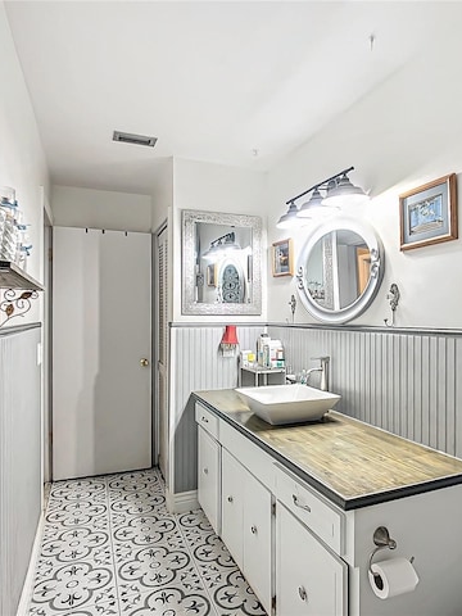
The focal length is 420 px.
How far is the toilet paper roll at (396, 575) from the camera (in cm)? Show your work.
Edges: (369, 584), (416, 571)
Physical span: about 14.0 cm
Span in the image = sqrt((416 - 369)^2 + (584 - 571)^2) = 49 px
Distance = focal length * physical span / span in the image = 420 * 14.0 / 49 = 120.0 cm
